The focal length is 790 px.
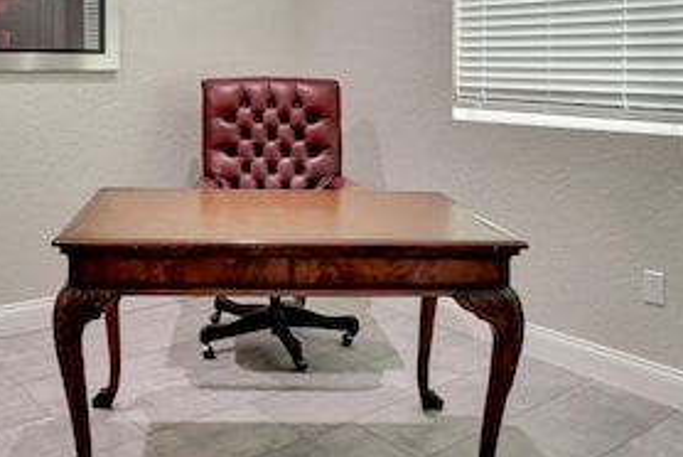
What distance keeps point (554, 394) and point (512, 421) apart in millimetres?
328

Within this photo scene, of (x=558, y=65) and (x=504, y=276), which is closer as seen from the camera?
(x=504, y=276)

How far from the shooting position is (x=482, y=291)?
2039mm

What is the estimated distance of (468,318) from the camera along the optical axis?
12.4ft

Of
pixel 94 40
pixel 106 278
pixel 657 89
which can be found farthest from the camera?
pixel 94 40

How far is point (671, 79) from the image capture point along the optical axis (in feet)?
9.74

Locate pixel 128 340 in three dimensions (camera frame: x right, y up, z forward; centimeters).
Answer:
(-96, -49, 349)

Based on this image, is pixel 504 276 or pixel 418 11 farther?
pixel 418 11

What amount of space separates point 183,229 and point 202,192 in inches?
22.8

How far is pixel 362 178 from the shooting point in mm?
4189

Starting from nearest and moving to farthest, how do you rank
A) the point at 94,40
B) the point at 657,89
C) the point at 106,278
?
the point at 106,278 < the point at 657,89 < the point at 94,40

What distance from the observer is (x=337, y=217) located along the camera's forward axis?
2.25 meters

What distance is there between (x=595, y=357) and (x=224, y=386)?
1.46 m

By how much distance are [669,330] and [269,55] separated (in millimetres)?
2421

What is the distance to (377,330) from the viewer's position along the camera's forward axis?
3.76 m

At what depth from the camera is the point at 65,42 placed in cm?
349

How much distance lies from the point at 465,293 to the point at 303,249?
1.39 ft

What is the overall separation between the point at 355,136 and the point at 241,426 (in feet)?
6.29

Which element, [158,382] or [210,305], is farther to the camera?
[210,305]

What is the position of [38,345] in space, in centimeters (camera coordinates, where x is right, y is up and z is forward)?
(-134, -51, 340)

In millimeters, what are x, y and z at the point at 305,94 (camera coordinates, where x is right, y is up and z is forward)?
(-174, 624, 3609)

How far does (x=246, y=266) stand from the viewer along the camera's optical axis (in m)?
1.95

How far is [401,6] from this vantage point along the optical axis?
3840 millimetres
